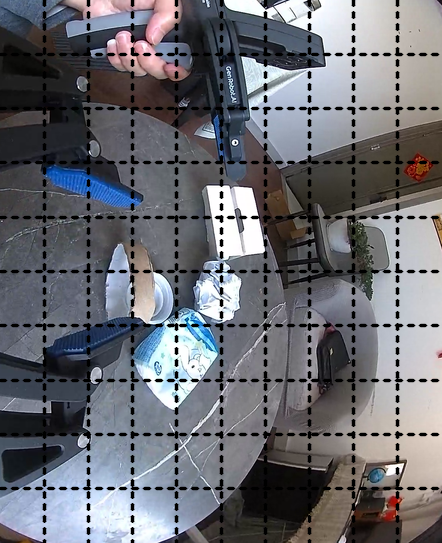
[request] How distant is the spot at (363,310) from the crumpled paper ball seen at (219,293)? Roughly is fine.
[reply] Around 1256 millimetres
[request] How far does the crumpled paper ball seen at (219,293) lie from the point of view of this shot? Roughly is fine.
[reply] Around 208 millimetres
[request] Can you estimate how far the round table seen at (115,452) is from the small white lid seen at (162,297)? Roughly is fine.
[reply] Around 137 millimetres
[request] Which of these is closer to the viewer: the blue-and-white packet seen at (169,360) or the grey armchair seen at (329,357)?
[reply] The blue-and-white packet
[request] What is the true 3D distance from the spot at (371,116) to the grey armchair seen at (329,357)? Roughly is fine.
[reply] Around 2070 millimetres
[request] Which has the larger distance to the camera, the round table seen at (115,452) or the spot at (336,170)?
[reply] The spot at (336,170)
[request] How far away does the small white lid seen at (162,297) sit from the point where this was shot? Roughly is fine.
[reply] Around 186 millimetres
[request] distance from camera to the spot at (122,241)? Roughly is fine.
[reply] Around 171 millimetres
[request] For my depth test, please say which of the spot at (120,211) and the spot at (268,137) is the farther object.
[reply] The spot at (268,137)
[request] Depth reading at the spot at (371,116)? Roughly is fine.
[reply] Around 1461 millimetres
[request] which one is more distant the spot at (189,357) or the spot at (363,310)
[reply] The spot at (363,310)
